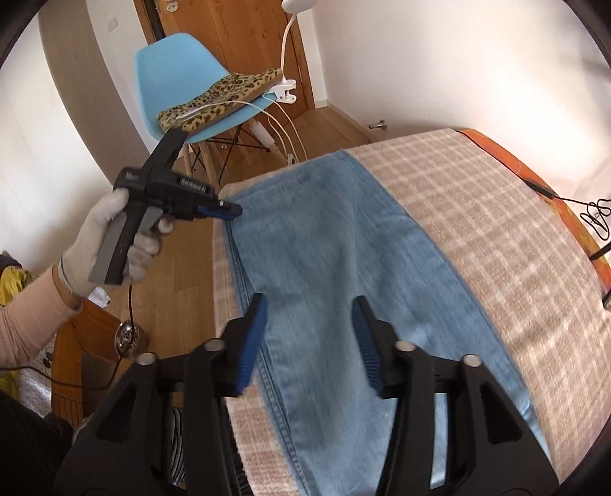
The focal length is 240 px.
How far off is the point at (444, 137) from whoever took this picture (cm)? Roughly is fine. 42 cm, roughly.
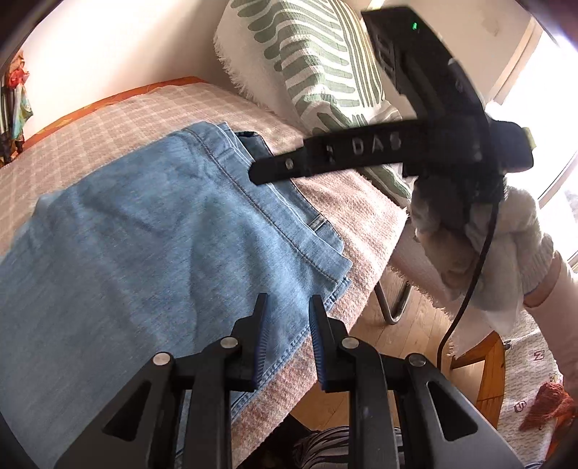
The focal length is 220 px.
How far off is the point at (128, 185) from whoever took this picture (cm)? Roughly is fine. 16 cm, roughly.
